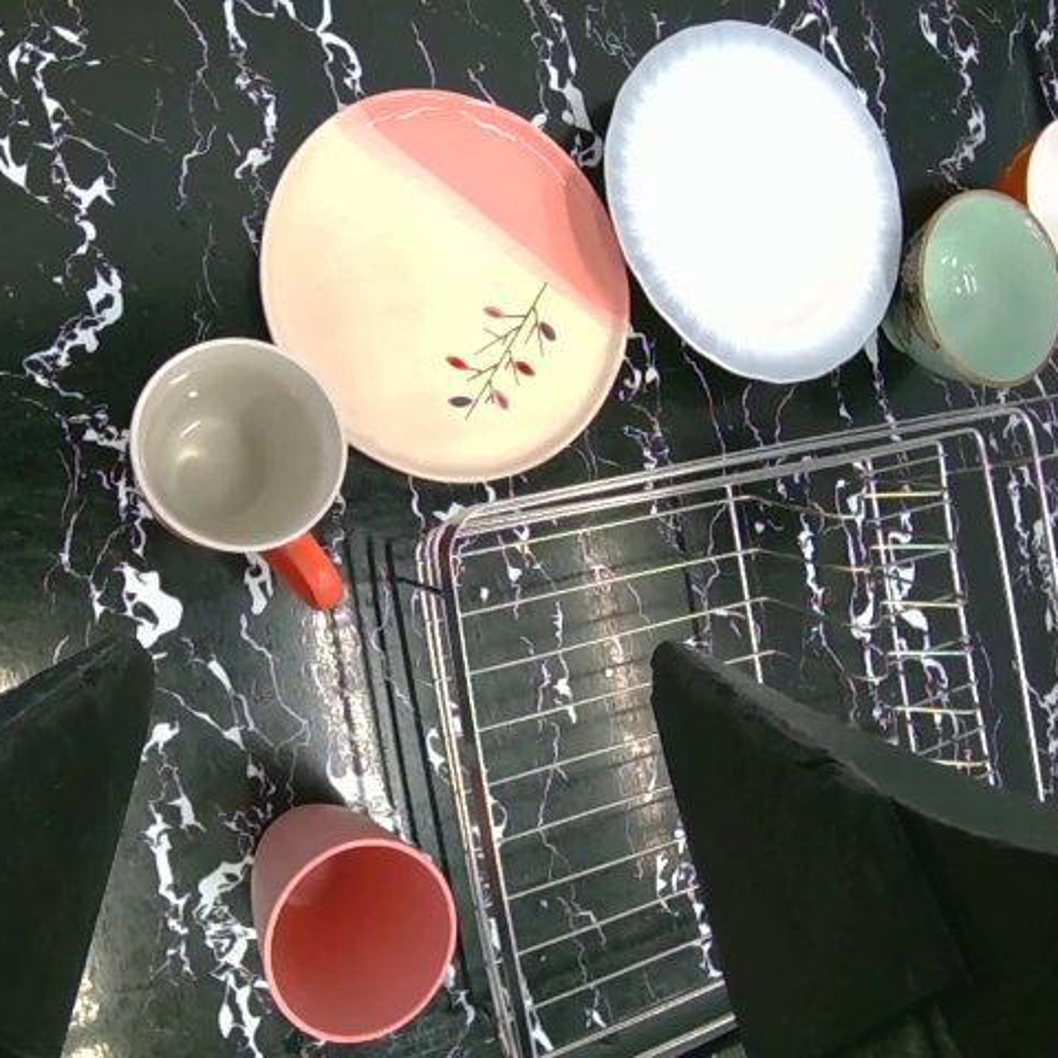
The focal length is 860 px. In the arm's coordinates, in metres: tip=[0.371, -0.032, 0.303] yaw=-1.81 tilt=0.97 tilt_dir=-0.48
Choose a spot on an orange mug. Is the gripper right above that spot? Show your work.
Orange mug: at (239, 450)
Where the gripper would land: (218, 610)
Gap right in the image ≈ 0.007 m
Gap up in the image ≈ 0.078 m
Image right, in the arm's axes = (cos(yaw), sin(yaw)) = (cos(-1.81), sin(-1.81)) = (-0.237, -0.972)
Image up, in the arm's axes = (-sin(yaw), cos(yaw)) = (0.972, -0.237)
Move = gap right × image right + gap up × image up = 0.007 × (-0.237, -0.972) + 0.078 × (0.972, -0.237) = (0.074, -0.025) m
New position = tip + move = (0.371, -0.032) + (0.074, -0.025) = (0.445, -0.057) m
Length of the move = √(0.074² + (-0.025)²) = 0.078 m
Lined up (within 0.02 m)? 0.078 ≥ 0.02, so no
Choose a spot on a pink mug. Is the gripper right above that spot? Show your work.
Pink mug: at (355, 913)
Where the gripper would land: (218, 610)
Gap right in the image ≈ 0.063 m
Gap up in the image ≈ -0.141 m
Image right, in the arm's axes = (cos(yaw), sin(yaw)) = (cos(-1.81), sin(-1.81)) = (-0.237, -0.972)
Image up, in the arm's axes = (-sin(yaw), cos(yaw)) = (0.972, -0.237)
Move = gap right × image right + gap up × image up = 0.063 × (-0.237, -0.972) + (-0.141) × (0.972, -0.237) = (-0.152, -0.028) m
New position = tip + move = (0.371, -0.032) + (-0.152, -0.028) = (0.219, -0.060) m
Length of the move = √((-0.152)² + (-0.028)²) = 0.155 m
Lined up (within 0.02 m)? 0.155 ≥ 0.02, so no
